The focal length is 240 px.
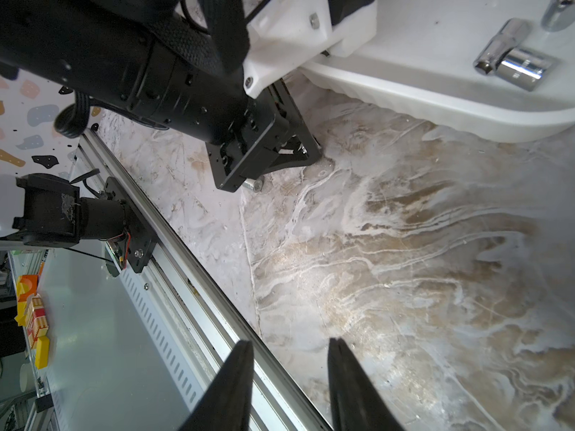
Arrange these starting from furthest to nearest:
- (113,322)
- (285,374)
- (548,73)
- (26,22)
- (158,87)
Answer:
(113,322)
(285,374)
(548,73)
(158,87)
(26,22)

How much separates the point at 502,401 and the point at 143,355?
438 mm

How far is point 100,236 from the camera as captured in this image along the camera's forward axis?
1.313 ft

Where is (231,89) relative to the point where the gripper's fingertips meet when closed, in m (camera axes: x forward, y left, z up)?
(0.045, 0.035, 0.118)

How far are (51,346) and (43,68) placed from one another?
2.465 ft

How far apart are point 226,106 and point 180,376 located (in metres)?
0.341

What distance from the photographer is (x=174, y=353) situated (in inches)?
13.47

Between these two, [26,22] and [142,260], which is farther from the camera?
[142,260]

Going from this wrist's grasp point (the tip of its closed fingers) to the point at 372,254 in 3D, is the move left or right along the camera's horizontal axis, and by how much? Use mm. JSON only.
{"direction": "right", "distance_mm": 73}

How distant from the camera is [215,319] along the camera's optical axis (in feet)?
1.016

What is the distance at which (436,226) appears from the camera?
0.618 feet

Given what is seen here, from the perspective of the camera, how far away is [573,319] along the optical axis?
146mm

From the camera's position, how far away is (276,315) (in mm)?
261

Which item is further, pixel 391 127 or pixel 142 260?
pixel 142 260

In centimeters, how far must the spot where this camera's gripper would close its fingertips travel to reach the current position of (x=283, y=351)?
17.7

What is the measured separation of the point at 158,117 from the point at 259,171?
6.6cm

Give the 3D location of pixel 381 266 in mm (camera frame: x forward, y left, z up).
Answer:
(207, -81, -41)

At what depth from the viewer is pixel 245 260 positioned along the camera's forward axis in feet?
0.947

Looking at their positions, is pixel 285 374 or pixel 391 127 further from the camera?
pixel 285 374

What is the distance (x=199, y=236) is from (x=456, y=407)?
31.2 cm

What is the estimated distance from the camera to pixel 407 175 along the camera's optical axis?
203 millimetres

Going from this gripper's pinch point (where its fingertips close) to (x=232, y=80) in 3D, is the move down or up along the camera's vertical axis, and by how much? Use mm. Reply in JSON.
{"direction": "up", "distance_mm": 122}

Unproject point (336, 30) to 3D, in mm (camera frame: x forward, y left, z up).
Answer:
(136, -28, 98)

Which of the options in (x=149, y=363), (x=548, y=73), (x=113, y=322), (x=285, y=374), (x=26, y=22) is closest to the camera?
(x=26, y=22)

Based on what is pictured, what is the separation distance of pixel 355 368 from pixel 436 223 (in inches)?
6.00

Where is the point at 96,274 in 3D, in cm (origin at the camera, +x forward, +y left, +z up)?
(49.2, 38.3, -11.0)

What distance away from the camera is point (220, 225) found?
317mm
